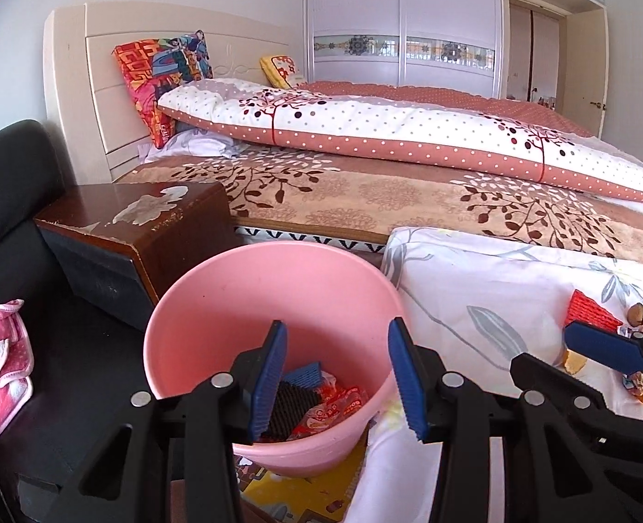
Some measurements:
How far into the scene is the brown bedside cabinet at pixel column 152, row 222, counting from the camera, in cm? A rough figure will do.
30 centimeters
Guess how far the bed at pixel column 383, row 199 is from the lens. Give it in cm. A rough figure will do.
45 centimeters
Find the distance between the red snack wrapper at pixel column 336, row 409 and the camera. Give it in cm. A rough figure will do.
30 centimeters
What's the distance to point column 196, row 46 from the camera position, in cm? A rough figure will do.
73 centimeters
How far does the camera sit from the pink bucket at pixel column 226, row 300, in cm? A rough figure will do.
31 centimeters
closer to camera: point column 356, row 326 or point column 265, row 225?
Point column 356, row 326
